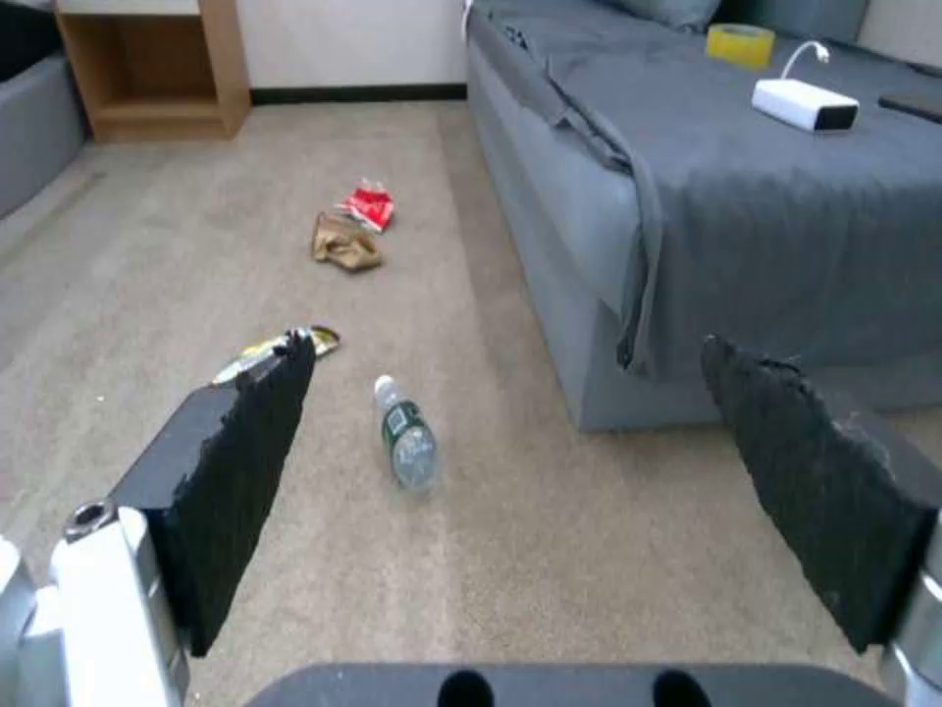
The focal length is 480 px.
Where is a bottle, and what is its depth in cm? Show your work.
Location: (404, 446)
Edge pixels: (387, 375), (425, 489)
Span in pixels = √((425 - 387)² + (489 - 375)²) = 120 px
Physical span ≈ 16.3 cm
Distance = focal length × physical span / span in pixels = 480 × 16.3 / 120 = 65.2 cm
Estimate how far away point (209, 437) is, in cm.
8.0
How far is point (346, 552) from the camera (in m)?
0.59
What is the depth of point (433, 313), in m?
0.93
